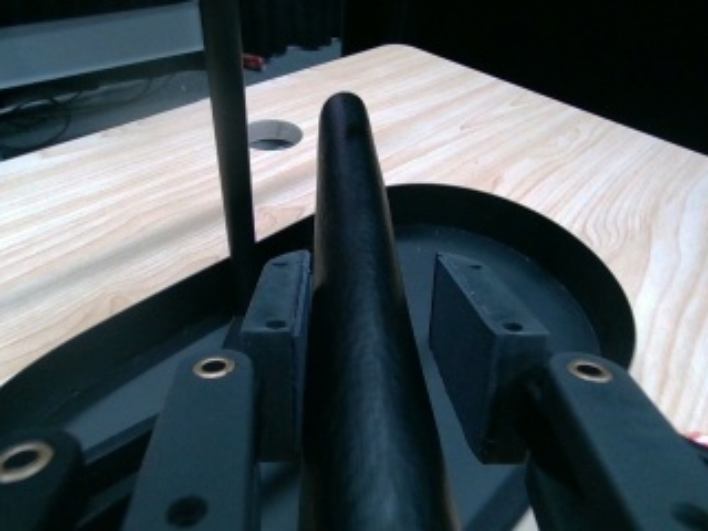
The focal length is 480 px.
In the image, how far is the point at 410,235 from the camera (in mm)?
287

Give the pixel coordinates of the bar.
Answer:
(355, 222)

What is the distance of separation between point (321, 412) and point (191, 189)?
0.871ft

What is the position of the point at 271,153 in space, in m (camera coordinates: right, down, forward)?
(-0.062, -0.082, 0.350)

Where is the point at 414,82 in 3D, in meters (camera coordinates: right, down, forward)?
(0.058, -0.176, 0.467)

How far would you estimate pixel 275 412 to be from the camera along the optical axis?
7.5cm

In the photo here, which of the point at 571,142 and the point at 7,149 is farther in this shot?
the point at 7,149

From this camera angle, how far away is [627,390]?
0.222 ft

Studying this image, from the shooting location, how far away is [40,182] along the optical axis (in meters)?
0.303

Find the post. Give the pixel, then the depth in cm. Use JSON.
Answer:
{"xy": [226, 133], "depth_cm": 16.7}

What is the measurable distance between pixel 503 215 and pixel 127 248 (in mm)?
213

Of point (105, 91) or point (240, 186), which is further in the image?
point (105, 91)

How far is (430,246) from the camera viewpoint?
28.1 cm

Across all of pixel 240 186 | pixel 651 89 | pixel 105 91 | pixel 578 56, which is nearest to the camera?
pixel 240 186

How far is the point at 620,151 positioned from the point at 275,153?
0.273 meters

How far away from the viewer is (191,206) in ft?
0.974

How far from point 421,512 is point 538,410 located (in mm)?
24

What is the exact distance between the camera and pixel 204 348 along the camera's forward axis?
0.707 ft

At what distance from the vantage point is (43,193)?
29.4 cm
